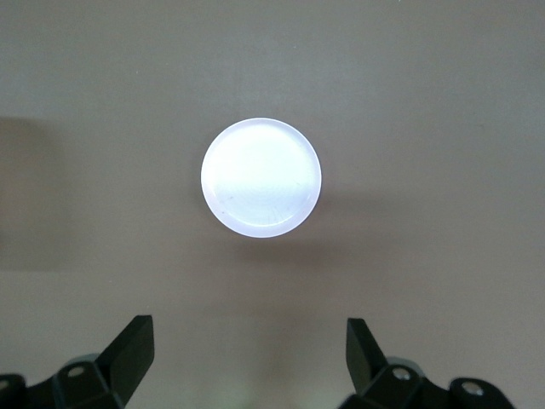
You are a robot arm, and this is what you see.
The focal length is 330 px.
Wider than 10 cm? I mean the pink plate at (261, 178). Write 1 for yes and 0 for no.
1
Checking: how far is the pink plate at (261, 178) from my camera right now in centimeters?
51.9
